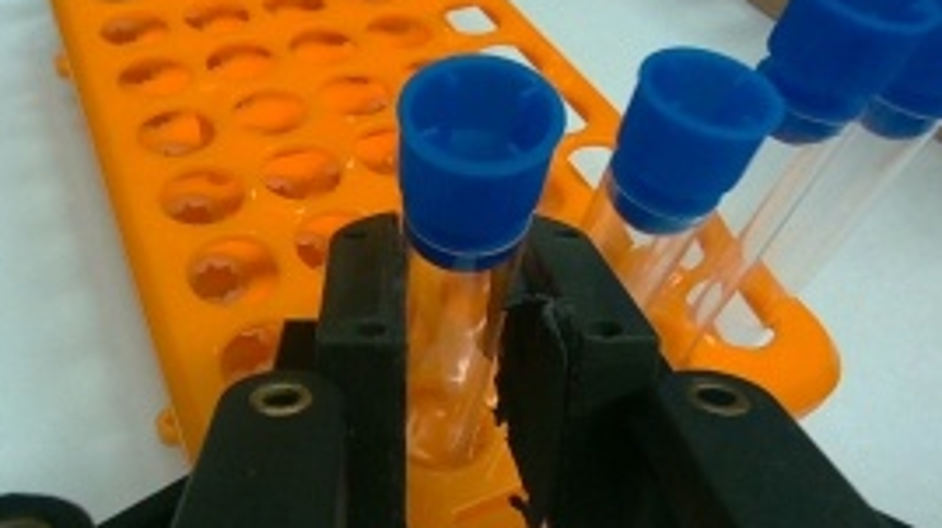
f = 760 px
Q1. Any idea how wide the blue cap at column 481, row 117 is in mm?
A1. 13

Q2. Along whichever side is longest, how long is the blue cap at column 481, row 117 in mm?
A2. 20

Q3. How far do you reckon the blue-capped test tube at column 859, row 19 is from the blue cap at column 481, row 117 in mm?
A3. 51

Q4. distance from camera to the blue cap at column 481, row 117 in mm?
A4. 70

